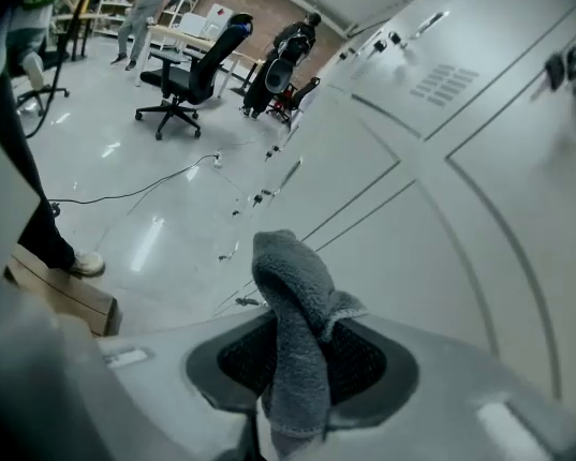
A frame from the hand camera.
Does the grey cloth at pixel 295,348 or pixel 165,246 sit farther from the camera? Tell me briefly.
Pixel 165,246 is further away.
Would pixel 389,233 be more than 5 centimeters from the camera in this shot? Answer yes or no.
yes
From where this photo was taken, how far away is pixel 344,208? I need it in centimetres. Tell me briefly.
17.5 centimeters.
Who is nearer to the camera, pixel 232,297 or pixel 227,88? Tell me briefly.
Pixel 232,297.
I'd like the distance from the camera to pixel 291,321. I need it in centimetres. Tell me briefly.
I'd estimate 8.3 centimeters.
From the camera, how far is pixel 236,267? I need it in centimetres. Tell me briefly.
About 53.6 centimeters.
